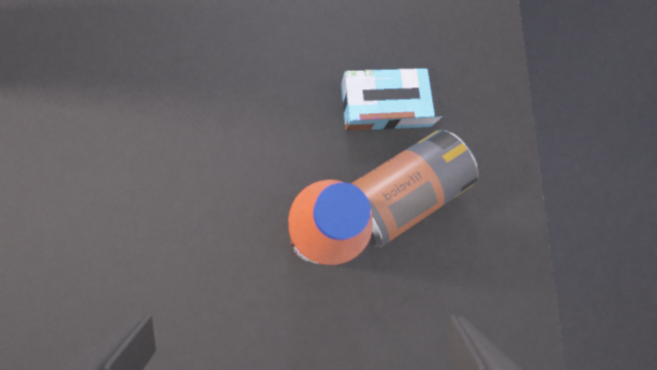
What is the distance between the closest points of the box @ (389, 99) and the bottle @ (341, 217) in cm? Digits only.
8.8
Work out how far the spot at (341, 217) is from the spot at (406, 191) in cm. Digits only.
14.5
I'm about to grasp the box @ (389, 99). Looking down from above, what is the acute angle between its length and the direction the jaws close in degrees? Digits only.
5
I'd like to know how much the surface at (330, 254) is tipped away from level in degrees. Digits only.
67
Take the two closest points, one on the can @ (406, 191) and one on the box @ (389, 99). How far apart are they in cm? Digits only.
1.8
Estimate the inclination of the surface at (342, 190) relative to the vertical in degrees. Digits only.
90
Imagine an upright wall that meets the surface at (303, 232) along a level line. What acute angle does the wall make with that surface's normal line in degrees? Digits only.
67
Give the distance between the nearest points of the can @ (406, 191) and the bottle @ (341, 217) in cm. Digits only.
0.8
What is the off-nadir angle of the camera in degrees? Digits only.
13
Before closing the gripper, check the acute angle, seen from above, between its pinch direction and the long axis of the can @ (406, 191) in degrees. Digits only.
33
